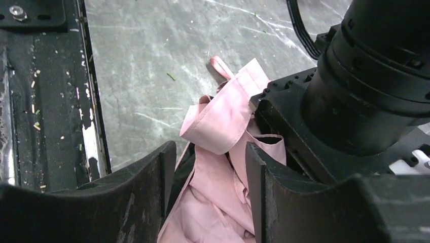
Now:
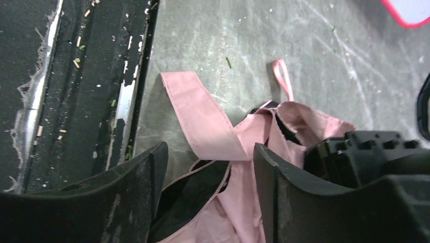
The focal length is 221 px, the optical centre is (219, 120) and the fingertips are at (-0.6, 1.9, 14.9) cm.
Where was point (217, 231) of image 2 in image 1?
[203, 216]
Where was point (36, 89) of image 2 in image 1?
[8, 160]
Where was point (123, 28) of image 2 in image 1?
[68, 84]
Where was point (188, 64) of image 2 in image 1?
[135, 91]
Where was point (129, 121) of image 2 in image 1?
[99, 157]
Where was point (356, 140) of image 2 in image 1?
[277, 87]
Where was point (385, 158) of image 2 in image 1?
[303, 89]
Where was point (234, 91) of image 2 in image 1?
[185, 97]
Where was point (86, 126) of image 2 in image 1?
[63, 175]
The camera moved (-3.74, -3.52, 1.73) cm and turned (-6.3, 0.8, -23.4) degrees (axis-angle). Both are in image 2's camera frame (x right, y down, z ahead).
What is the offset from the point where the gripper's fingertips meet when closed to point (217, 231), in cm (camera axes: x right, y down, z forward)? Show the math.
Same point in image 1: (203, 216)
Lens distortion: small
Corrected for the turn = (203, 216) rotated by (6.3, -0.8, 23.4) degrees = (170, 175)
Shift in y = 175 - 231 = -56 px
Pixels from centre = 175 - 120 = 55 px
Depth = (focal length × move down - pixels from centre × move ahead) / shift = (221 × (-3.52) - 55 × 1.73) / (-56) = (-777.92 - 95.15) / (-56) = -873.07 / (-56) = 15.6 cm
Right of the camera = (x - centre x) × depth / focal length = (217 - 219) × 15.6 / 221 = -0.1 cm
Down from the camera = (y - centre y) × depth / focal length = (231 - 120) × 15.6 / 221 = 7.8 cm
Offset = (right, down, depth) - fingertips = (-0.1, 7.8, 15.6) - (-0.6, 1.9, 14.9) = (0.5, 5.9, 0.7) cm
Between the fingers? no
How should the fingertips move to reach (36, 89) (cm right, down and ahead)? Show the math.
Same point in image 1: (8, 160)
Lens distortion: small
Corrected for the turn = (8, 160) rotated by (6.3, -0.8, 23.4) degrees = (7, 47)
Shift in y = 47 - 89 = -42 px
Pixels from centre = 47 - 120 = -73 px
Depth = (focal length × move down - pixels from centre × move ahead) / shift = (221 × (-3.52) - (-73) × 1.73) / (-42) = (-777.92 - (-126.29)) / (-42) = -651.63 / (-42) = 15.5 cm
Right of the camera ≈ -13.0 cm
Down from the camera ≈ -2.2 cm
Offset = (right, down, depth) - fingertips = (-13.0, -2.2, 15.5) - (-0.6, 1.9, 14.9) = (-12.4, -4.1, 0.6) cm
Between the fingers? no
